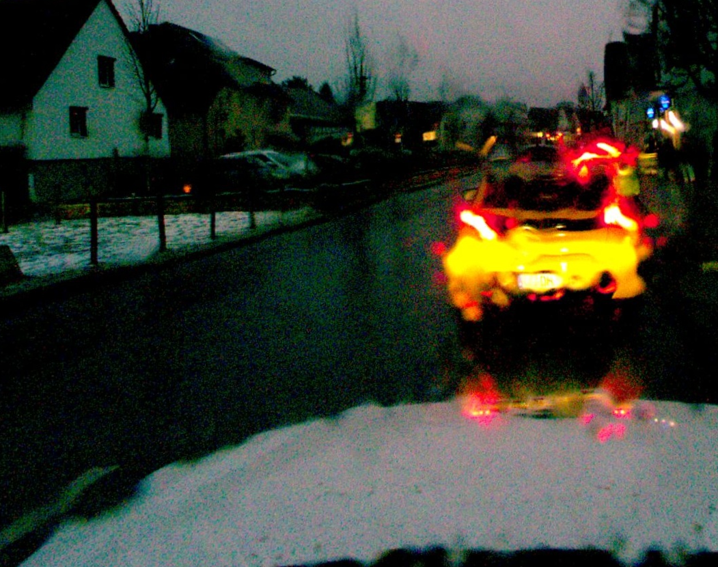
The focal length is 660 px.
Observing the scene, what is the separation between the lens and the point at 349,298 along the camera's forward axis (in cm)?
742

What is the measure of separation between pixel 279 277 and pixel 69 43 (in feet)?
89.7

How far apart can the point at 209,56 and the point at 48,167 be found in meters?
24.6

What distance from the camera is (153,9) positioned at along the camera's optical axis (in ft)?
65.0

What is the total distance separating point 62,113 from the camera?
31551 mm

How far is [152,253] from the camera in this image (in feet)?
38.3

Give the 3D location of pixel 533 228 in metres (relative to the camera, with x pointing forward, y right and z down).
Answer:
(5.62, 1.50, -0.43)

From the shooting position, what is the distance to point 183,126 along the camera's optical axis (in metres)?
46.3

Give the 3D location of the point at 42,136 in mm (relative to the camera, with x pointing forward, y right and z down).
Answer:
(30720, -12489, -6147)

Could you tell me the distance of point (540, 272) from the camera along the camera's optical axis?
18.4 feet

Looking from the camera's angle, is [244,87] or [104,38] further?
[244,87]

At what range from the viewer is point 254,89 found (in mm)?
52168

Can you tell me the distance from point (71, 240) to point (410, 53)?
61.7 ft

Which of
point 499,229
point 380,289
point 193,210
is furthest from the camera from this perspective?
point 193,210

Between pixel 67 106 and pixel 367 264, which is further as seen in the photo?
pixel 67 106

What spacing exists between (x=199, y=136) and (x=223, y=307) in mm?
40697

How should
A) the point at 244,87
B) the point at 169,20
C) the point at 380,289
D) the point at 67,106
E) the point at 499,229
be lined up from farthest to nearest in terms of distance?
the point at 244,87 > the point at 67,106 > the point at 169,20 > the point at 380,289 > the point at 499,229

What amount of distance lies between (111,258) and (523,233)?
25.1ft

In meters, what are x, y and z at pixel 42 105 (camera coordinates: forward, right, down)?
(30.61, -12.57, -7.41)

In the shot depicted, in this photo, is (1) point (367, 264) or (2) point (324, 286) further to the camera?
(1) point (367, 264)

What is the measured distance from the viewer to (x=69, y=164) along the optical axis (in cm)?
3200

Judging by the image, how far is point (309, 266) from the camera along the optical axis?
9848 millimetres

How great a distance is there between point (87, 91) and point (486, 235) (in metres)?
31.0
